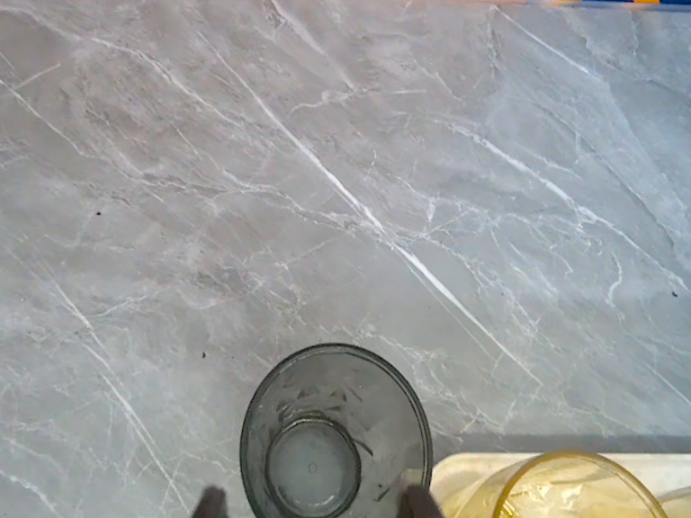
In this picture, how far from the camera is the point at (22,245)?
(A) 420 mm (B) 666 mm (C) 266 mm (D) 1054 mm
A
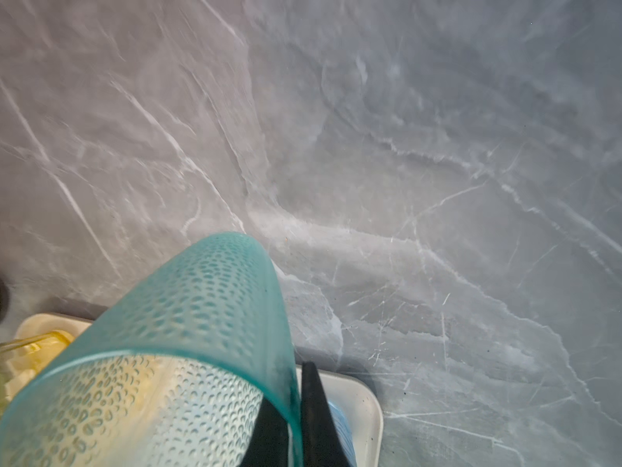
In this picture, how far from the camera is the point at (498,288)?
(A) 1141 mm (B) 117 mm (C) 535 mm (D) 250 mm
D
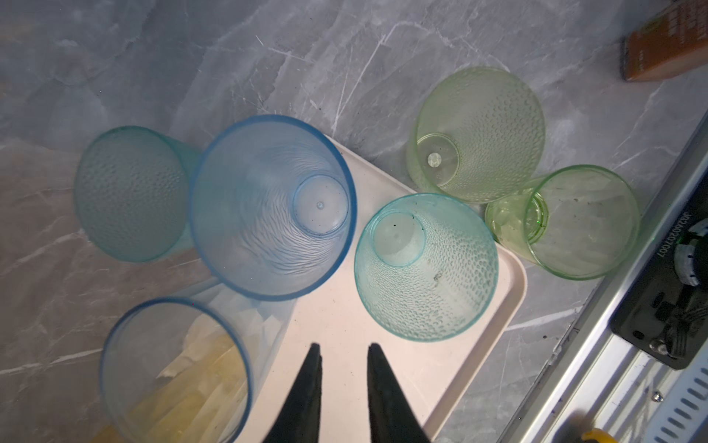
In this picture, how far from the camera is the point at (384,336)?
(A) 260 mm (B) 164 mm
A
